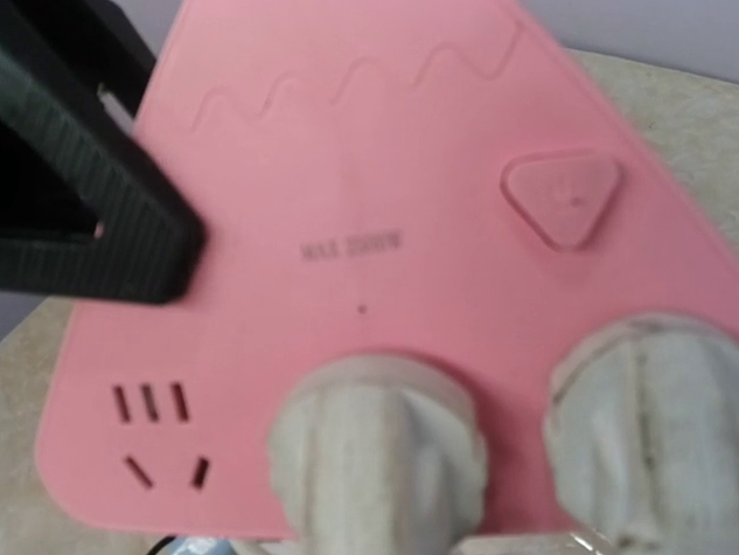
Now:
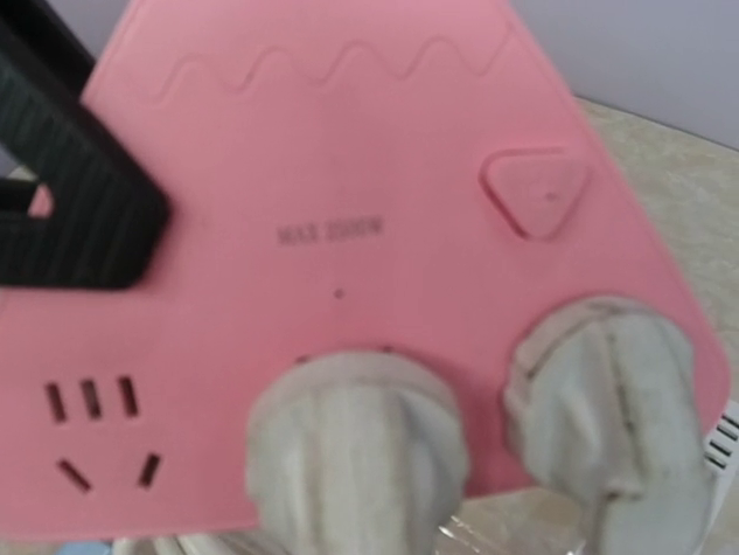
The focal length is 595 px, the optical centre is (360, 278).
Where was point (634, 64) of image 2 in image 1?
out of view
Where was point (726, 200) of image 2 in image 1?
out of view
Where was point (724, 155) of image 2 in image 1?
out of view
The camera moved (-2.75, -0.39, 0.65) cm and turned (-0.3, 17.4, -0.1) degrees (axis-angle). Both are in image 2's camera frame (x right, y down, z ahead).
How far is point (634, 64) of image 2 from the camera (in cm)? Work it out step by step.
Match in image 1: out of view, so can't triangulate
Estimated depth ~ 48.5 cm
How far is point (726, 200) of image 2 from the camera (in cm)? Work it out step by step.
Match in image 1: out of view, so can't triangulate
Estimated depth ~ 43.8 cm
